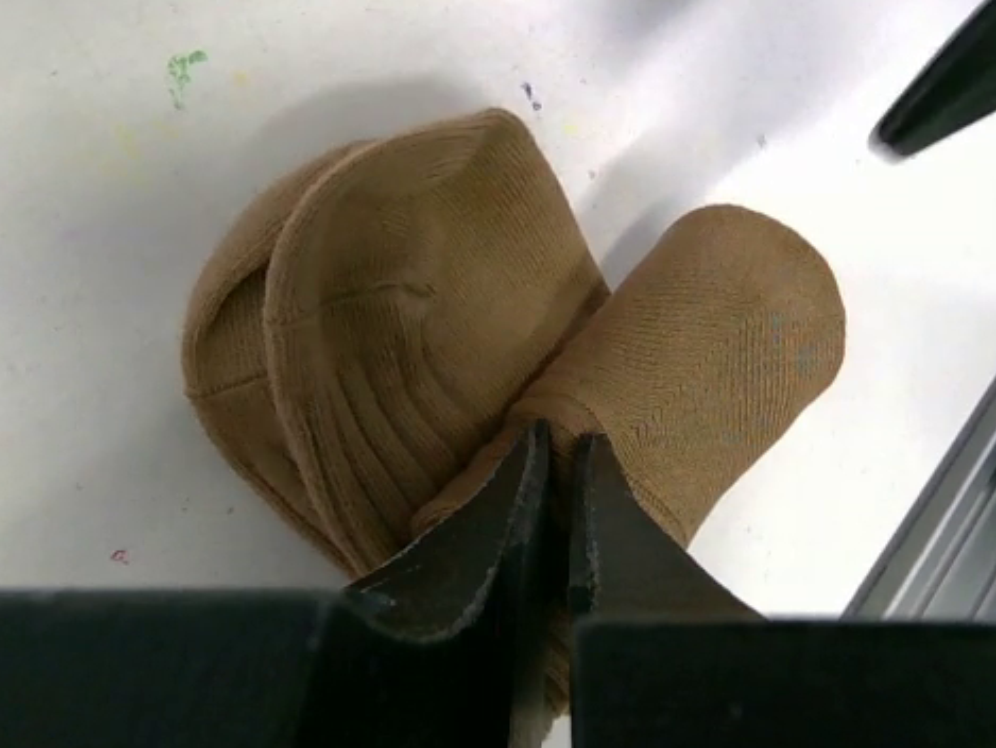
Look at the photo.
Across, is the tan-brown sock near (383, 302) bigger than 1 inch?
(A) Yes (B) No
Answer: A
